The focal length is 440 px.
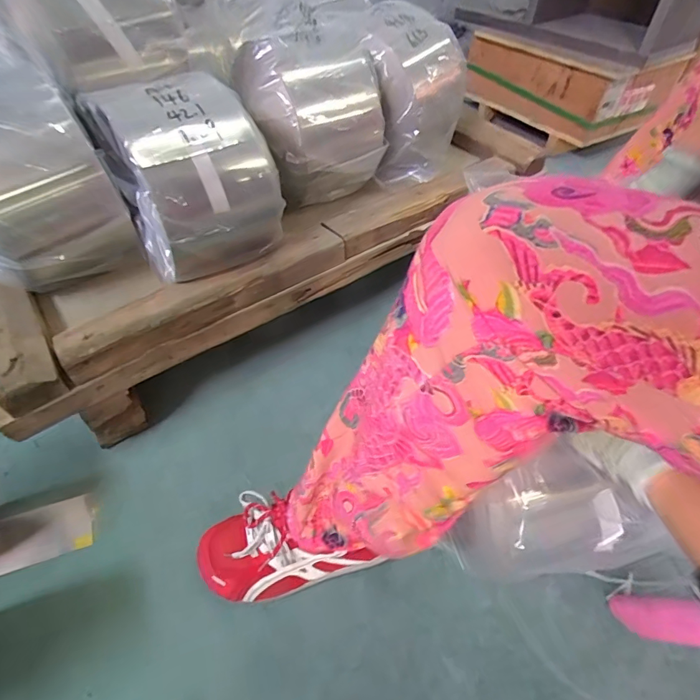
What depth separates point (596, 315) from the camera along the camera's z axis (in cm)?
18.2

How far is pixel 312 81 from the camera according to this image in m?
0.671

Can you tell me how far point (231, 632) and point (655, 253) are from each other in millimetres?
534

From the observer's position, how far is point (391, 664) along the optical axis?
0.468 meters

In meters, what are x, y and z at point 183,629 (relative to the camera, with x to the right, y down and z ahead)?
(-0.186, 0.312, 0.488)

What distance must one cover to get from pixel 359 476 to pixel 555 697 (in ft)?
1.205

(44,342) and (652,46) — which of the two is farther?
(652,46)

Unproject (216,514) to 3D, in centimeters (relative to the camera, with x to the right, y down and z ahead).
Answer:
(-17.5, 21.5, 57.3)

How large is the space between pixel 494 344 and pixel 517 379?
1.00 inches

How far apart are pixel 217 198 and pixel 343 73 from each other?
0.343 m

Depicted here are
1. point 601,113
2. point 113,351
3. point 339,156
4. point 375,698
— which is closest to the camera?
point 375,698

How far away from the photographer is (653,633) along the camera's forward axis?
18.21 inches

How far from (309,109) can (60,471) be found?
0.653 metres

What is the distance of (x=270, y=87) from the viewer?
0.633 meters

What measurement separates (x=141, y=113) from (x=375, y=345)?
0.423 metres

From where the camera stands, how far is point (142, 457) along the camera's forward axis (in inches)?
24.42

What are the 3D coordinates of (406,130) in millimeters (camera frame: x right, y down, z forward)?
(96, -368, 734)

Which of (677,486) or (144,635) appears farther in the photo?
(144,635)

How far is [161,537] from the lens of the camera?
54.9 cm

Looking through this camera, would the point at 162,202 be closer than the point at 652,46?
Yes

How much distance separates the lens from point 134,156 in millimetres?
452

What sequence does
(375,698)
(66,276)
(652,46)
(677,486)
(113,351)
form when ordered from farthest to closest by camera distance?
1. (652,46)
2. (66,276)
3. (113,351)
4. (375,698)
5. (677,486)

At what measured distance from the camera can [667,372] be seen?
18.1cm
